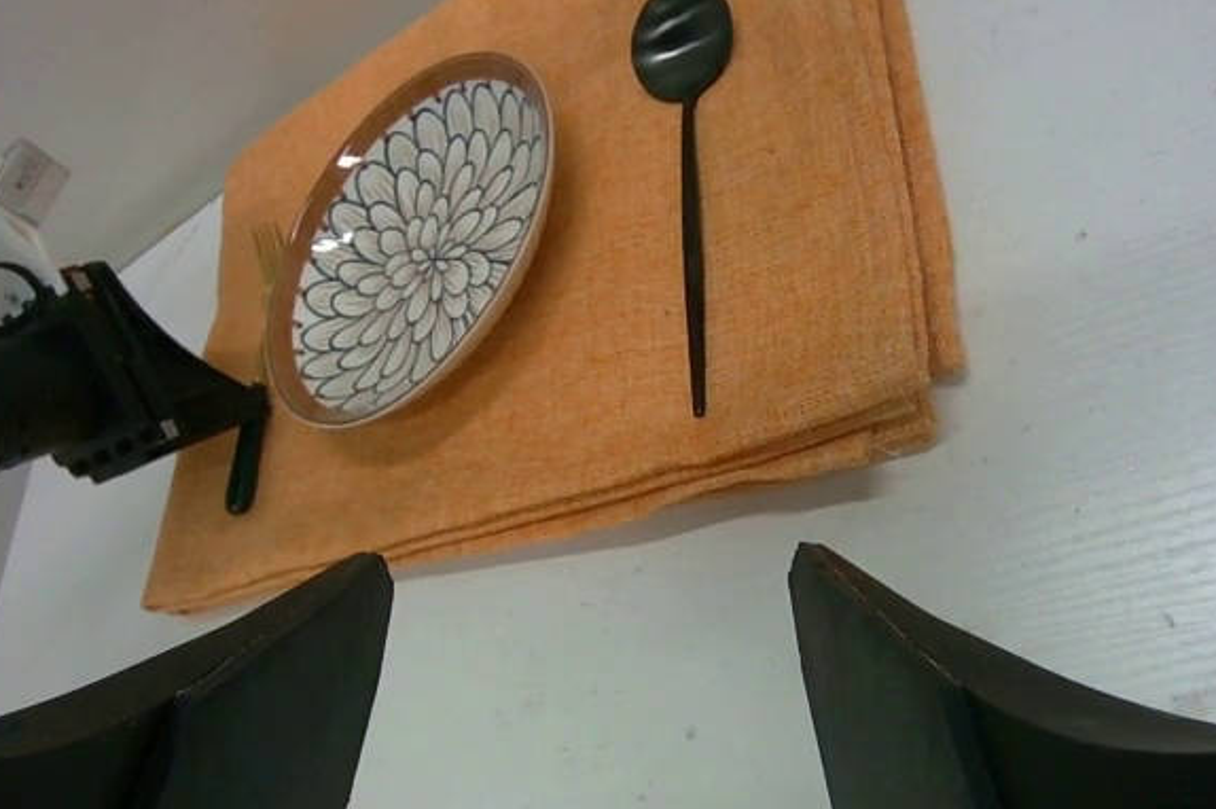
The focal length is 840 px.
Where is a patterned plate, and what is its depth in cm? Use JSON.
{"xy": [424, 219], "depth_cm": 45.0}
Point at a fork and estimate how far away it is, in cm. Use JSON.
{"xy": [244, 473], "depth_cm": 47.6}
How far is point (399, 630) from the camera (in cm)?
38.2
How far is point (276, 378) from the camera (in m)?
0.436
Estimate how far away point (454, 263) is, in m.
0.421
